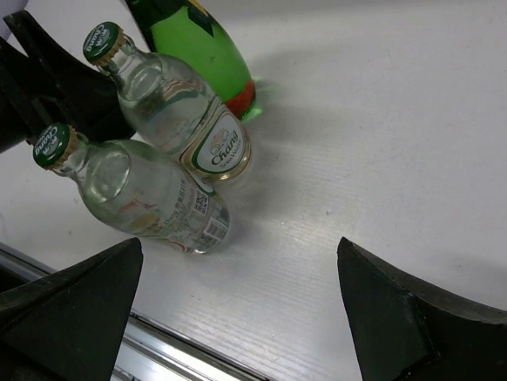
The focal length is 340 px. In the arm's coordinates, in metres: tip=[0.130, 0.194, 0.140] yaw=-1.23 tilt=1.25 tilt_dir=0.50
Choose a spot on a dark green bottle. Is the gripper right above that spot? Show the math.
Dark green bottle: pixel (178, 28)
Spot straight below the gripper: (318, 285)
Error right in the picture ≈ -0.065 m
Error up in the picture ≈ 0.177 m
Picture right, in the arm's axes = (cos(yaw), sin(yaw)) = (cos(-1.23), sin(-1.23)) = (0.334, -0.942)
Picture up, in the arm's axes = (-sin(yaw), cos(yaw)) = (0.942, 0.334)
Move = error right * picture right + error up * picture up = -0.065 * (0.334, -0.942) + 0.177 * (0.942, 0.334) = (0.145, 0.120) m
Goal = tip + move = (0.130, 0.194) + (0.145, 0.120) = (0.275, 0.314) m
Length of the move = sqrt(0.145^2 + 0.120^2) = 0.188 m
Lined up (within 0.02 m)? 0.188 >= 0.02, so no
